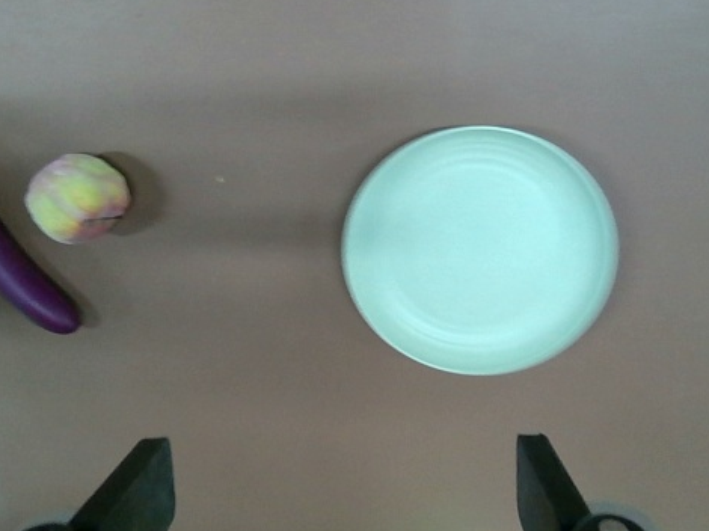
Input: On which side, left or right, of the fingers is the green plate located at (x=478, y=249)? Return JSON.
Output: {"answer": "right"}
